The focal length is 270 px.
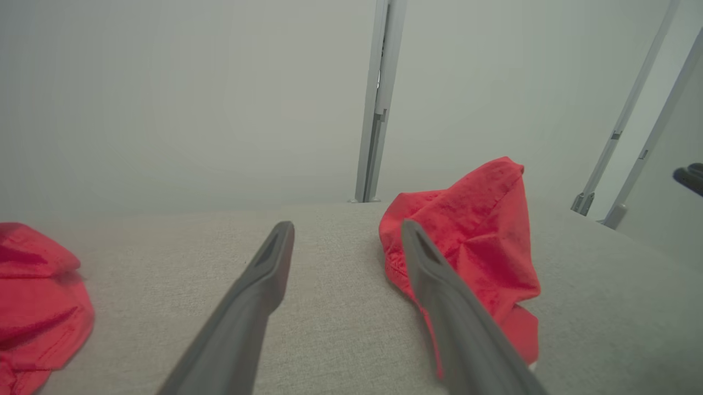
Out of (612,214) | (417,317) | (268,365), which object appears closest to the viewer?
(268,365)

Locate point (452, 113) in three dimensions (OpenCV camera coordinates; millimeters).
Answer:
(291, -279, 773)

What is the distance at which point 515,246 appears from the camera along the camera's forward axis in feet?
0.78

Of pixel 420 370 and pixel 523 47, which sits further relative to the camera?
pixel 523 47

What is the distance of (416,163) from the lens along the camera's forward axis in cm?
81.6

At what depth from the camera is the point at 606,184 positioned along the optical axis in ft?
3.46

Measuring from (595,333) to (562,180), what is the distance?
993 millimetres

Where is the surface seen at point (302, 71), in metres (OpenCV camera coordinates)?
(-0.112, -0.314, 0.605)

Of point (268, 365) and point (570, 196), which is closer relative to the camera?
point (268, 365)

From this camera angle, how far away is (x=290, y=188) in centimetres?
71.9

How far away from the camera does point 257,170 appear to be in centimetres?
67.0

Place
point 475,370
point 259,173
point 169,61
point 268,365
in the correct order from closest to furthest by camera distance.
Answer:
point 475,370
point 268,365
point 169,61
point 259,173

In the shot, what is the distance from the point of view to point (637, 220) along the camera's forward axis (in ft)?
3.05

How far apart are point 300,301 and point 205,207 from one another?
0.53m

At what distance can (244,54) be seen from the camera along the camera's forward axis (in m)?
0.56

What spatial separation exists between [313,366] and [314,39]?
0.63 metres

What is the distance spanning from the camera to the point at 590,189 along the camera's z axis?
108.3 cm

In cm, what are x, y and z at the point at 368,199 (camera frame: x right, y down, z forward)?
(5.2, -3.2, 83.0)

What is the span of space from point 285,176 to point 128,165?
0.34m

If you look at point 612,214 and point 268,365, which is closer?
point 268,365

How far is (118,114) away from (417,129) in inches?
27.71

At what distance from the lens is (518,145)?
0.89 meters

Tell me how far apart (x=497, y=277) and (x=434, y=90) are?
63.0 centimetres
